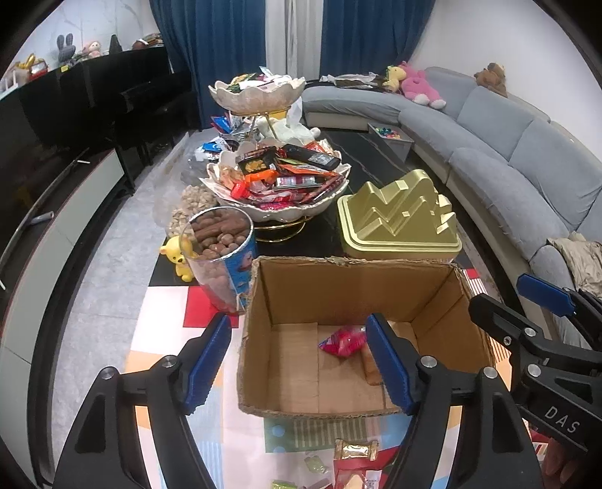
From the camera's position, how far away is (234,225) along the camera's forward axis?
0.307 m

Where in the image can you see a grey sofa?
(527, 158)

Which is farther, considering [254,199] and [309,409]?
[254,199]

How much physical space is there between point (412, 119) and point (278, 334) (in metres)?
1.648

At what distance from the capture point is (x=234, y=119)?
687 mm

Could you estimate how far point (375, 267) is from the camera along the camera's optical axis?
226 millimetres

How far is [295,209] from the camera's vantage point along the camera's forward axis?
346 millimetres

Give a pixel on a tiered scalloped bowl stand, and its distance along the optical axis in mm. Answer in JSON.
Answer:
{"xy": [280, 181], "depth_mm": 376}

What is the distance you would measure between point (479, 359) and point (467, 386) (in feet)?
0.575

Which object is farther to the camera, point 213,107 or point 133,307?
point 213,107

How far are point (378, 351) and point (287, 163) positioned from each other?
395mm

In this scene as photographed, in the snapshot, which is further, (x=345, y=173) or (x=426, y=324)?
(x=345, y=173)

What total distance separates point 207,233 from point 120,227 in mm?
1238

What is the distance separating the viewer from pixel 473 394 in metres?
0.053

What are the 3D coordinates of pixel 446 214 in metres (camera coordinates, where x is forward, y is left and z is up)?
(0.302, -0.231, 0.064)

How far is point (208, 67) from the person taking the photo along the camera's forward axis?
1.585 metres

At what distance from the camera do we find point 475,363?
17.0cm

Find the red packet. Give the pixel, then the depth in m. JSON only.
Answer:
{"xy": [343, 340], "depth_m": 0.284}

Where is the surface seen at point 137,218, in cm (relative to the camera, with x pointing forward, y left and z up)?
(113.5, 97.0, 22.2)

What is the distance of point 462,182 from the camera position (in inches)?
36.91
